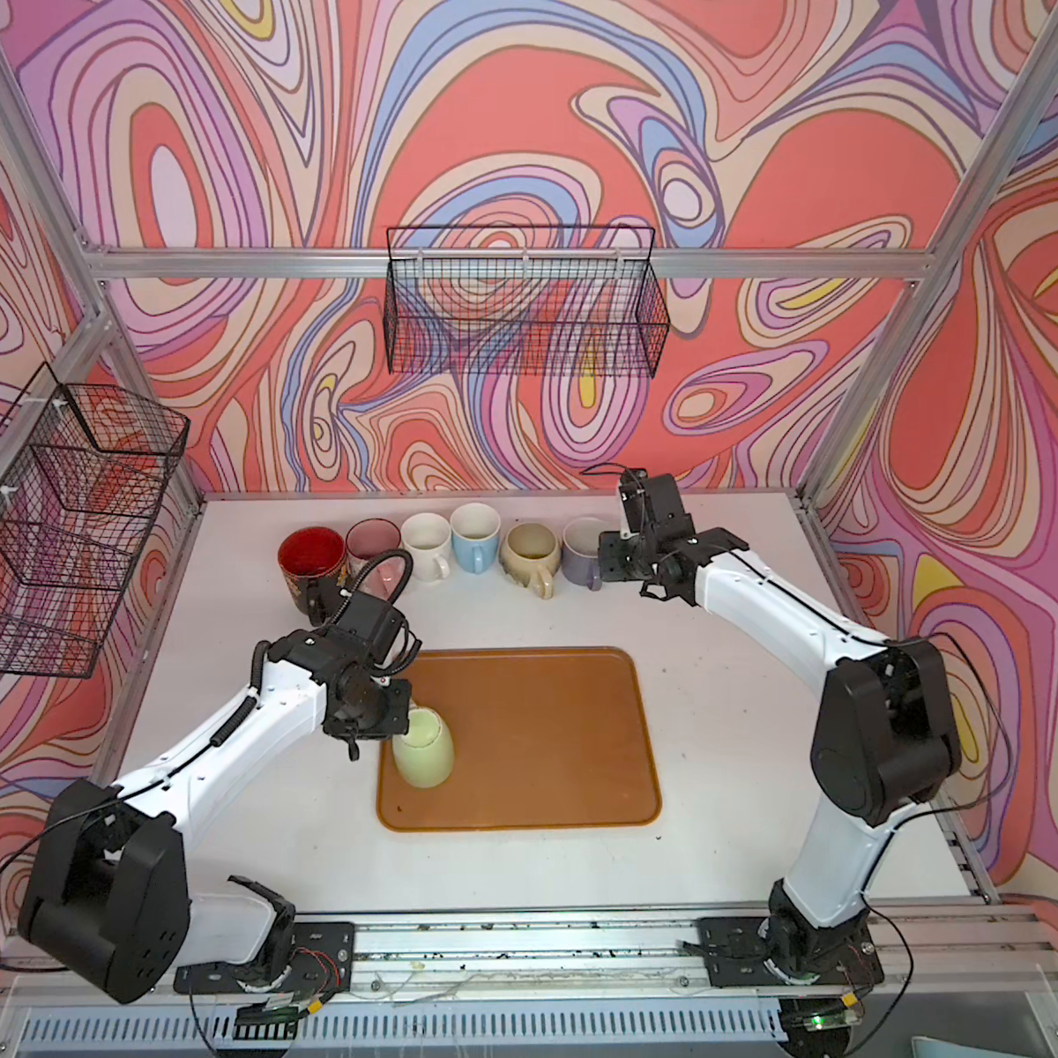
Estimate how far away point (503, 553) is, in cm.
104.8
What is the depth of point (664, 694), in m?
0.977
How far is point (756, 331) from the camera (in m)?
1.029
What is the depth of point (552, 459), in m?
1.224
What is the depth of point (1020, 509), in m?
0.785
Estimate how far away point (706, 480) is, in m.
1.263
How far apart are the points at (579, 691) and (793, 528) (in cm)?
55.4
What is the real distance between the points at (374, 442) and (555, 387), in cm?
33.9
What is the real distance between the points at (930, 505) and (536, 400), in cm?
61.7
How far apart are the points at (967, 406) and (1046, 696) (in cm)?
38.4
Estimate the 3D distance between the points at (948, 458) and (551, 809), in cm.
73.9
